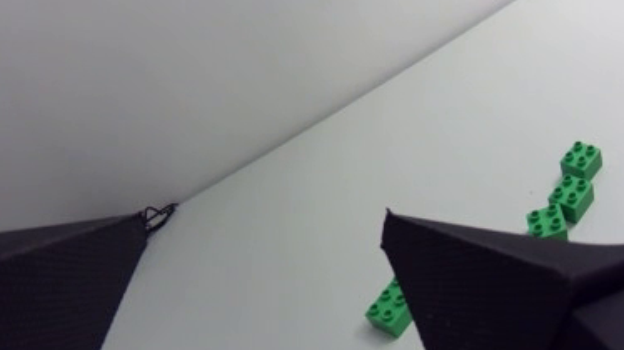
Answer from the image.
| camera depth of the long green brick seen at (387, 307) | 30 cm. |
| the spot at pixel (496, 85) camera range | 51 cm. |
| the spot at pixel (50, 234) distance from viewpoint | 7 cm. |
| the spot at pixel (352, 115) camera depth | 73 cm. |
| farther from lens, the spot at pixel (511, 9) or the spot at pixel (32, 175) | The spot at pixel (32, 175). |
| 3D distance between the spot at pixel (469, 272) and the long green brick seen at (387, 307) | 23 cm. |
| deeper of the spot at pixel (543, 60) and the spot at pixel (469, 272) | The spot at pixel (543, 60). |
